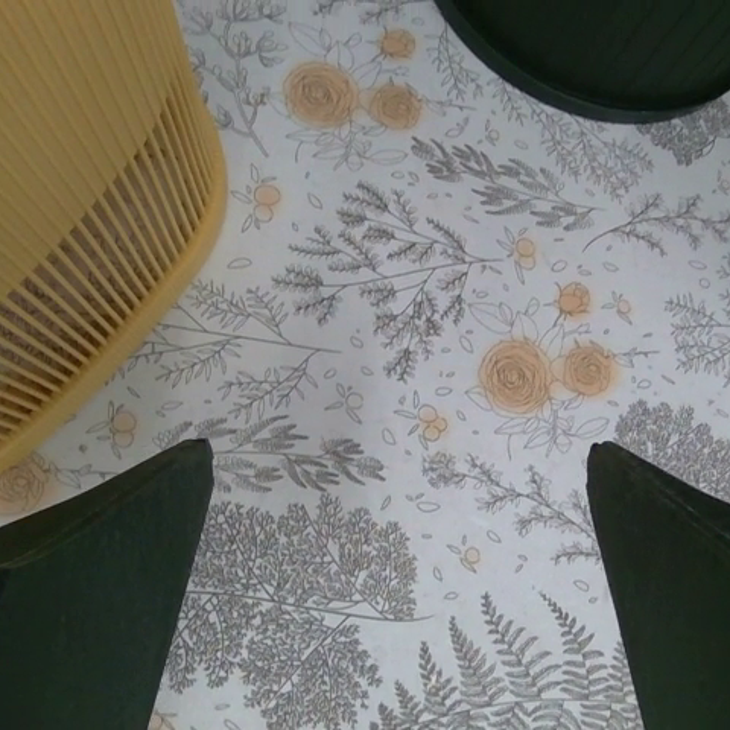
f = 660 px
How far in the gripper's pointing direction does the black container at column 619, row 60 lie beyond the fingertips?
About 269 millimetres.
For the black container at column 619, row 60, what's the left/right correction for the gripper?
Right: 113 millimetres.
